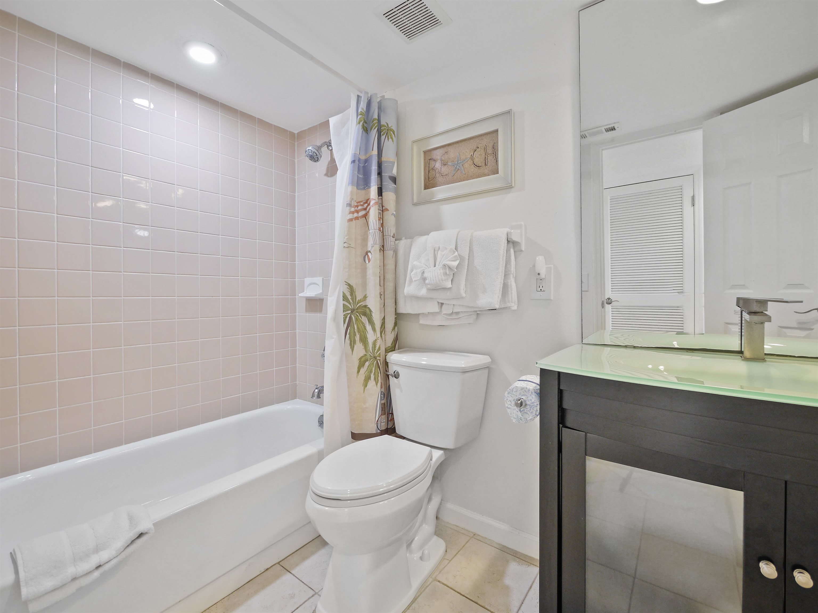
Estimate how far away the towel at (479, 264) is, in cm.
135.9
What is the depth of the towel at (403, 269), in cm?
153.7
